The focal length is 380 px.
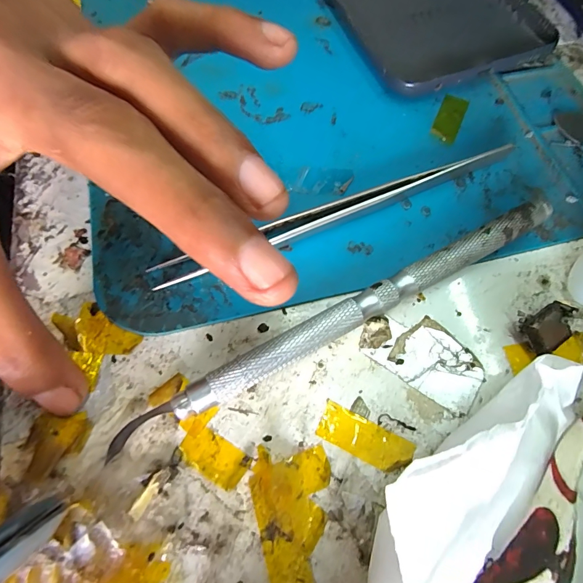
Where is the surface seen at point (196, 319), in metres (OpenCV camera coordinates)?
(-0.029, 0.008, 0.114)

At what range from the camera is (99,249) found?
0.405ft

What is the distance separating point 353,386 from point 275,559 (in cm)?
4.7

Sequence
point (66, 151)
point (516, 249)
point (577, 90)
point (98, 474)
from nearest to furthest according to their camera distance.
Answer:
point (66, 151), point (98, 474), point (516, 249), point (577, 90)

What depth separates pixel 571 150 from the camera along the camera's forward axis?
0.471 ft

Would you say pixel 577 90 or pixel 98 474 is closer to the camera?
pixel 98 474

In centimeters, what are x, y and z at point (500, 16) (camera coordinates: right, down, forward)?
(9.6, -12.6, 17.4)

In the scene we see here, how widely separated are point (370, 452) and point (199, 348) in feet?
0.18

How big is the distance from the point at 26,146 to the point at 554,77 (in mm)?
194

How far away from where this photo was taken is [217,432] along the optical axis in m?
0.10

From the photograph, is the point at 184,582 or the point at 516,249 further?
the point at 516,249

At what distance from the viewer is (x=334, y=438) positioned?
10.3 cm

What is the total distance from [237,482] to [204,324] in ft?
0.14

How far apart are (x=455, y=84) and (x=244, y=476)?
0.16 meters

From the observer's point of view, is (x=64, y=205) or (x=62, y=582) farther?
(x=64, y=205)

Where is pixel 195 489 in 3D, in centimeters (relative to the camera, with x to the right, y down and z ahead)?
(-2.5, 5.1, 9.8)

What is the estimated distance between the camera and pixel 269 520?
9.5 cm

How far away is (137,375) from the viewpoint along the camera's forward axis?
0.11 meters

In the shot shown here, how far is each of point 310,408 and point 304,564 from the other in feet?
0.12

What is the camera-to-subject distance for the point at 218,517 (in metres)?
0.10

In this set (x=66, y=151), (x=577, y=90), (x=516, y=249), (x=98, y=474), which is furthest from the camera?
(x=577, y=90)

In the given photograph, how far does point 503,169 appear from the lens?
14.0 cm

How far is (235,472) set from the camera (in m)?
0.10
